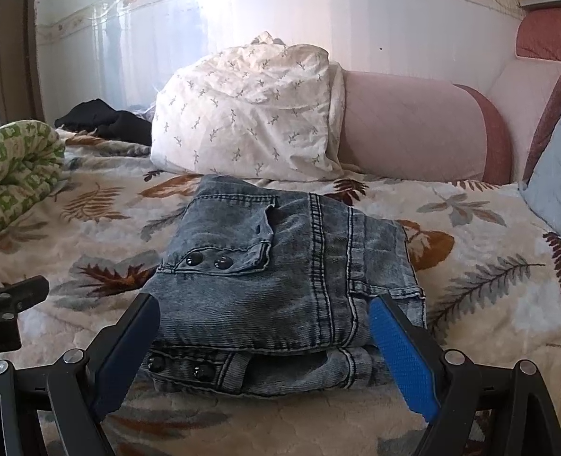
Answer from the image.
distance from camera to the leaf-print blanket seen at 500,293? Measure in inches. 9.7 in
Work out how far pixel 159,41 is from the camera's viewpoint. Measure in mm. 769 mm
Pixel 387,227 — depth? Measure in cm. 28.0 cm
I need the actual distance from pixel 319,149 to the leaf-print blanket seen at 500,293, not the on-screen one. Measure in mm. 352 mm
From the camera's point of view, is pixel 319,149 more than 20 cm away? Yes
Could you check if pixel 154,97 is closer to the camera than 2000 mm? Yes
